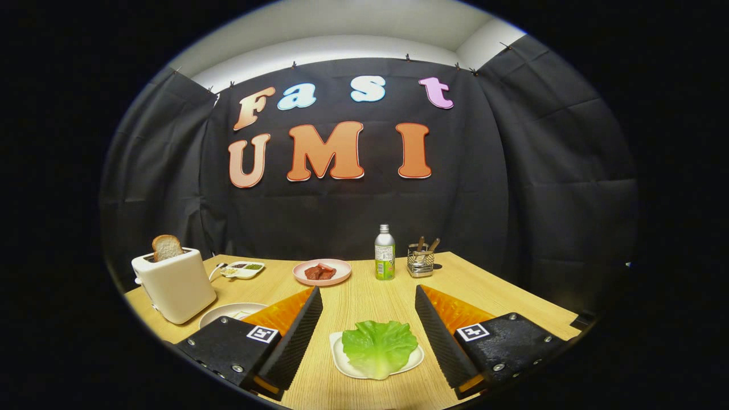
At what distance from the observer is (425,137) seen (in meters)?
0.811

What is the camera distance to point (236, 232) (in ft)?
2.952

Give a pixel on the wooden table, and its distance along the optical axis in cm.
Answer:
(364,296), 46.2 cm

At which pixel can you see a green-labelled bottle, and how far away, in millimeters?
(384, 253), 547 millimeters

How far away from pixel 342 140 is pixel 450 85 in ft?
2.531

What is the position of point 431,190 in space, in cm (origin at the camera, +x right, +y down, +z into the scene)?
(29.1, -11.9, 83.6)

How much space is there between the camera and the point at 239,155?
0.856 meters

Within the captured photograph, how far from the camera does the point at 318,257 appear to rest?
0.880 metres

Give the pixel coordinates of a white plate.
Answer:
(225,312)

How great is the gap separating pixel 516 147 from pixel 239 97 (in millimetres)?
1780

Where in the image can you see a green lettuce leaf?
[380, 347]

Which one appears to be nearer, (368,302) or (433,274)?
(368,302)

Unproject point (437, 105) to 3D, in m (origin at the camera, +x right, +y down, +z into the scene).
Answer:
(0.356, -0.649, 0.785)

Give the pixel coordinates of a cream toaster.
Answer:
(173, 285)

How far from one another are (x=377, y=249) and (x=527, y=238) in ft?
2.474

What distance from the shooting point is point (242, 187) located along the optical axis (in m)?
0.870

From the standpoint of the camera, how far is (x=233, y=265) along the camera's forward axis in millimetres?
579

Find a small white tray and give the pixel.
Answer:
(343,363)

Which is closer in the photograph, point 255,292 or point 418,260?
point 255,292

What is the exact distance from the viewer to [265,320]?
0.252 feet

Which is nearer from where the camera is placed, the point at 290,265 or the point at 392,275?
the point at 392,275

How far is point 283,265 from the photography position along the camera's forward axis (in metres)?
0.707

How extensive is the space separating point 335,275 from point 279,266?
26.9 cm
